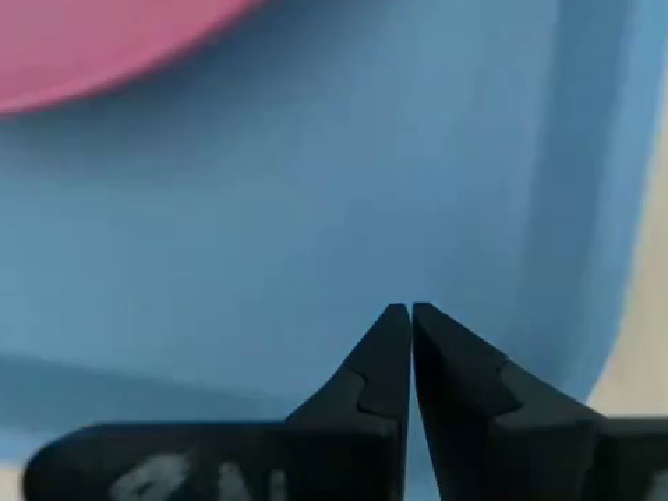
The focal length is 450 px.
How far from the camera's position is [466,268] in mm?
125

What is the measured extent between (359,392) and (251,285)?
0.253 feet

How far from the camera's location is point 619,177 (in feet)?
0.37

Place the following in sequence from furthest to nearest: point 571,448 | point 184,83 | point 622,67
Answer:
point 184,83, point 622,67, point 571,448

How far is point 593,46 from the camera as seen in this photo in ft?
0.37

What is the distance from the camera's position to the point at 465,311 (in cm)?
12.5

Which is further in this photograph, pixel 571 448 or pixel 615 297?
pixel 615 297

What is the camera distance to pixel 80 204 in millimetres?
142

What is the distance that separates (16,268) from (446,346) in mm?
136

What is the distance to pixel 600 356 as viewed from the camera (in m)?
0.12

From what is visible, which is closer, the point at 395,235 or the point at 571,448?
the point at 571,448

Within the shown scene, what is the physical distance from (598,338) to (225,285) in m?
0.11

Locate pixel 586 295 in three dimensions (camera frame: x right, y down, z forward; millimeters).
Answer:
(69, 12, 118)

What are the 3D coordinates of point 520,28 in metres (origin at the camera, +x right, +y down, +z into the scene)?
(0.051, -0.061, 0.119)

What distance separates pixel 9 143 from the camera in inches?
5.71

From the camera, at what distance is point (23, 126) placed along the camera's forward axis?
5.68 inches

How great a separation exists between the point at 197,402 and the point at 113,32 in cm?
10.8

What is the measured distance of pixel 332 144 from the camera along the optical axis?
12.9 centimetres

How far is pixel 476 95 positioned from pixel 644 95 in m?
0.04

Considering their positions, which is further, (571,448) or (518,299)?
(518,299)

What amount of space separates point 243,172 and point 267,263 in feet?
0.09

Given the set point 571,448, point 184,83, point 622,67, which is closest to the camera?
point 571,448

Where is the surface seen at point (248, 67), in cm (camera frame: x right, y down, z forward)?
(-2.4, -5.3, 13.2)
